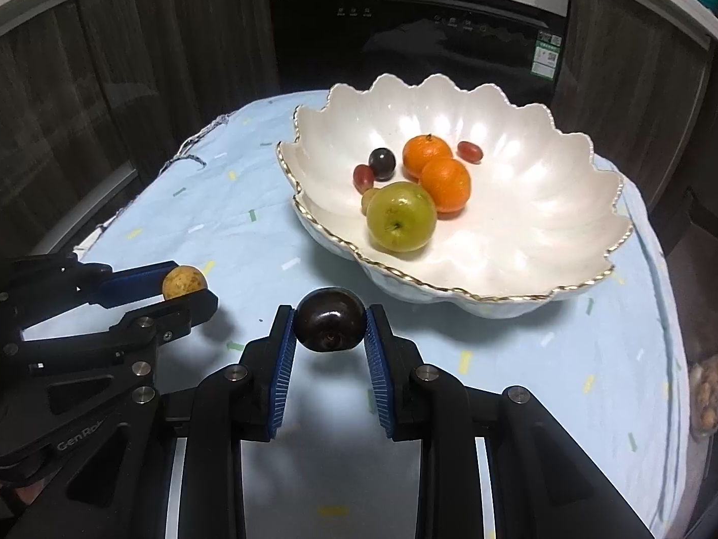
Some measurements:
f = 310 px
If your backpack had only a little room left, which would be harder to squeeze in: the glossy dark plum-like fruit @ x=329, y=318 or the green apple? the green apple
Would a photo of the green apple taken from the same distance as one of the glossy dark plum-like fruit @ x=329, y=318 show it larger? yes
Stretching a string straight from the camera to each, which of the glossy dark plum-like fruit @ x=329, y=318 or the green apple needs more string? the green apple
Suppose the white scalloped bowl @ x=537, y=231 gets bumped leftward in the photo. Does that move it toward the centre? yes
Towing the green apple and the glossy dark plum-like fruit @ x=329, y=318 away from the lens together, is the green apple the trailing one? no
